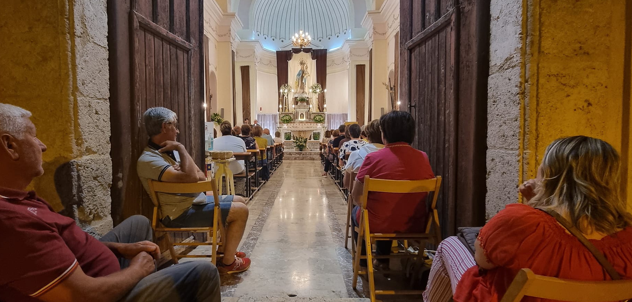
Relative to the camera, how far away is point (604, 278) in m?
1.00

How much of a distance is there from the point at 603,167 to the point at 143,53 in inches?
103

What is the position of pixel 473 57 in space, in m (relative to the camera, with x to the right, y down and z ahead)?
(0.97, -0.58, 2.13)

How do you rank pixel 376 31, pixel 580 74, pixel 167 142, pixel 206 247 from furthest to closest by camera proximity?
pixel 376 31 → pixel 206 247 → pixel 167 142 → pixel 580 74

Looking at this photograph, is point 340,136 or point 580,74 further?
point 340,136

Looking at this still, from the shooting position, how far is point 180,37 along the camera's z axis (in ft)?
9.66

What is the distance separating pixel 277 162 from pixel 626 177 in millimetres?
8695

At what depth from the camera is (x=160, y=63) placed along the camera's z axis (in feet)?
8.70

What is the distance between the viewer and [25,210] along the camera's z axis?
98 centimetres

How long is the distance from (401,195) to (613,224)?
3.86ft

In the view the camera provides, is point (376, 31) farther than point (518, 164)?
Yes

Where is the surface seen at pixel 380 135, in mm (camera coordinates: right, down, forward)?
(600, -145, 3169)

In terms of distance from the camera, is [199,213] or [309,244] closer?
[199,213]

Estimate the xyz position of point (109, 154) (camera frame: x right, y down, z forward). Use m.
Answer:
(-1.27, 0.02, 2.08)

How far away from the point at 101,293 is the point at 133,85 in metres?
1.59

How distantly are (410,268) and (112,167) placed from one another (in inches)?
84.2

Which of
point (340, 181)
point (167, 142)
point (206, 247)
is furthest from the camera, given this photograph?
point (340, 181)

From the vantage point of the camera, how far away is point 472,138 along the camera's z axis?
84.0 inches

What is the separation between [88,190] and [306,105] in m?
13.9

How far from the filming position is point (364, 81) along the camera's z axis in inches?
571

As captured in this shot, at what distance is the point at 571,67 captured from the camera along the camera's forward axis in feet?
5.72

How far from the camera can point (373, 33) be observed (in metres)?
11.6

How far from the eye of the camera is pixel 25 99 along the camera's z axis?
1.74 m
